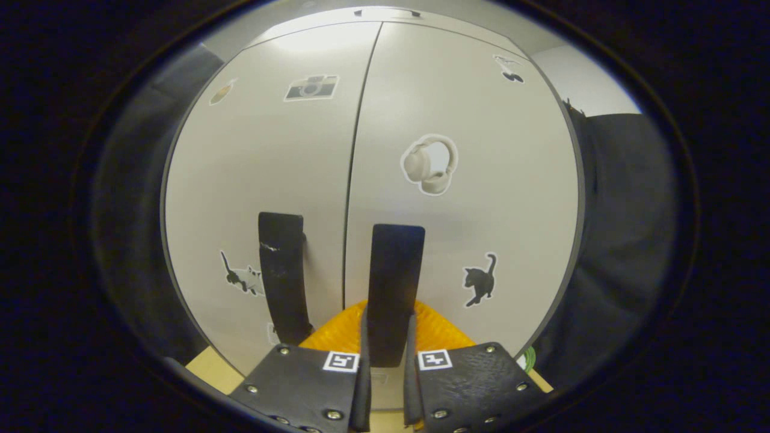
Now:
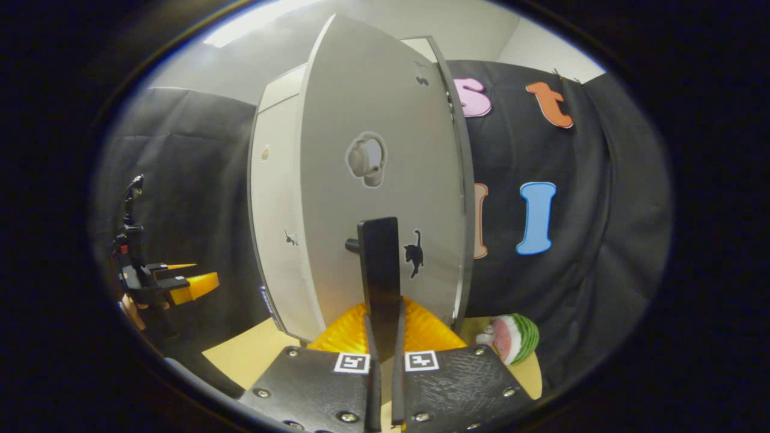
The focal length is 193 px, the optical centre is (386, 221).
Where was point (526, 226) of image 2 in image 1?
hidden
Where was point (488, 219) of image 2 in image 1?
hidden
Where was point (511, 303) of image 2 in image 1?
hidden
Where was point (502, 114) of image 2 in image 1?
hidden
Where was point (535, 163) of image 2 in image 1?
hidden
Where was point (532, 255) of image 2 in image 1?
hidden
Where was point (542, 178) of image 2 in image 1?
hidden
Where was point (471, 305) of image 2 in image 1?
hidden
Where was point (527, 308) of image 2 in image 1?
hidden
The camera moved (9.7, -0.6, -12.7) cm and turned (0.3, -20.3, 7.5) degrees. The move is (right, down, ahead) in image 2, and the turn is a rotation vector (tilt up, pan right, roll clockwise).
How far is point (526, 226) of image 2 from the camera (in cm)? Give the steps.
Match in image 1: hidden, so can't triangulate
Estimated depth ≈ 52.1 cm
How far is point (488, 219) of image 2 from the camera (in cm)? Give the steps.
Match in image 1: hidden, so can't triangulate
Estimated depth ≈ 57.0 cm
